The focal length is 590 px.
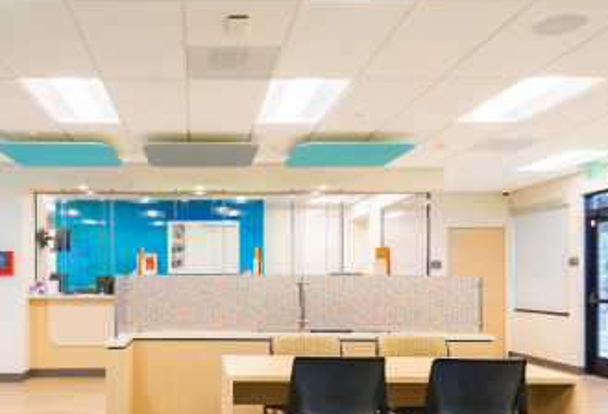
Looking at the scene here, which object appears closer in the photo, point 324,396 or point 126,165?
point 324,396

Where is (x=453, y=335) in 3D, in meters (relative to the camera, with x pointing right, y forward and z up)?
(1.32, 5.67, -1.20)

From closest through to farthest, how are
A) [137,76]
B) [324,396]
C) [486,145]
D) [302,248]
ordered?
[324,396], [137,76], [486,145], [302,248]

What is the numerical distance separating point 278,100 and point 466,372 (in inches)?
128

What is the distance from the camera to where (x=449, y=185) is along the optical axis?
10348mm

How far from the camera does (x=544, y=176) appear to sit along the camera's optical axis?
32.7 ft

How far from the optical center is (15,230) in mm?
7547

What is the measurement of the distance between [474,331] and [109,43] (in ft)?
13.4

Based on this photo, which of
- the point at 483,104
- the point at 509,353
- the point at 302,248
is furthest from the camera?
the point at 509,353

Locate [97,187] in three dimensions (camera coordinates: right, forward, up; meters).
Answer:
(-2.86, 7.86, 0.27)

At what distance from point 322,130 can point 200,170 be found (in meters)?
2.10

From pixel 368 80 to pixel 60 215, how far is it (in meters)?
5.32

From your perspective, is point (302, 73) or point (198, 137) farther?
point (198, 137)

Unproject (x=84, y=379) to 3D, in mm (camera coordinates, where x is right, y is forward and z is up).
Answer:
(-3033, 7601, -2376)

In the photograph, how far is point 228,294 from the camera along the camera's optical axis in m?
5.36

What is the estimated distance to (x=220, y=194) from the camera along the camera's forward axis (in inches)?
333

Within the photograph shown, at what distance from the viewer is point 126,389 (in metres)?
4.38

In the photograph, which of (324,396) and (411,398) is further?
(411,398)

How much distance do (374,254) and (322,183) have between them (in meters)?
1.20

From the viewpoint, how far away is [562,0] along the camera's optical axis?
3799 millimetres

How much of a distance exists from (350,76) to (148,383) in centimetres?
301

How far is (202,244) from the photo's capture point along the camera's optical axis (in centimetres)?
867

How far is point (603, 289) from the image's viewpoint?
934 cm
